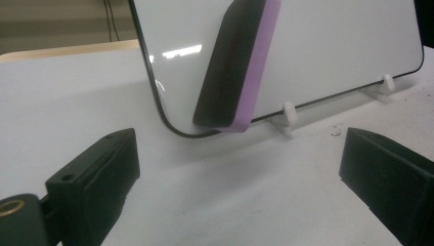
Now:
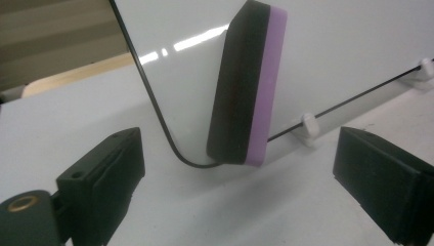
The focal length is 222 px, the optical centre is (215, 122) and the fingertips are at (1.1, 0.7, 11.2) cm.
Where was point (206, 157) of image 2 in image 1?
[192, 126]
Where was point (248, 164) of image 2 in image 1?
[233, 127]
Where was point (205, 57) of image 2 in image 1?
[201, 37]
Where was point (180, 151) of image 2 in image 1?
[167, 116]
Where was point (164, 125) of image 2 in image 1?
[155, 91]
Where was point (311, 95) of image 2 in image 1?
[293, 87]
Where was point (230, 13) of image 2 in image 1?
[228, 3]
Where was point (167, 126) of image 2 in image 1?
[158, 91]
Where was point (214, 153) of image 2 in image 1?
[201, 118]
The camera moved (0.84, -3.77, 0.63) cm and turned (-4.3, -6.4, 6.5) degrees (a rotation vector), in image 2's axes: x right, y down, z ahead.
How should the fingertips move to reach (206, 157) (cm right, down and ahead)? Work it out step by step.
Same point in image 1: (192, 126)
Lens distortion: small
Without the rotation = (192, 126) rotated by (4.3, 6.4, -6.5) degrees = (216, 111)
Shift in y = 111 - 157 = -46 px
Pixels from centre = 111 - 122 = -11 px
Depth = (focal length × move down - pixels from centre × move ahead) / shift = (222 × (-3.77) - (-11) × 0.63) / (-46) = (-836.94 - (-6.93)) / (-46) = -830.01 / (-46) = 18.0 cm
Right of the camera = (x - centre x) × depth / focal length = (206 - 215) × 18.0 / 222 = -0.7 cm
Down from the camera = (y - centre y) × depth / focal length = (157 - 122) × 18.0 / 222 = 2.8 cm
Offset = (right, down, depth) - fingertips = (-0.7, 2.8, 18.0) - (1.1, 0.7, 11.2) = (-1.8, 2.1, 6.8) cm
Between the fingers? no
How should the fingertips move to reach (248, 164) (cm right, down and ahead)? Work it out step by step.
Same point in image 1: (233, 127)
Lens distortion: small
Without the rotation = (233, 127) rotated by (4.3, 6.4, -6.5) degrees = (258, 107)
Shift in y = 107 - 164 = -57 px
Pixels from centre = 107 - 122 = -15 px
Depth = (focal length × move down - pixels from centre × move ahead) / shift = (222 × (-3.77) - (-15) × 0.63) / (-57) = (-836.94 - (-9.45)) / (-57) = -827.49 / (-57) = 14.5 cm
Right of the camera = (x - centre x) × depth / focal length = (248 - 215) × 14.5 / 222 = 2.2 cm
Down from the camera = (y - centre y) × depth / focal length = (164 - 122) × 14.5 / 222 = 2.7 cm
Offset = (right, down, depth) - fingertips = (2.2, 2.7, 14.5) - (1.1, 0.7, 11.2) = (1.1, 2.0, 3.3) cm
Between the fingers? no
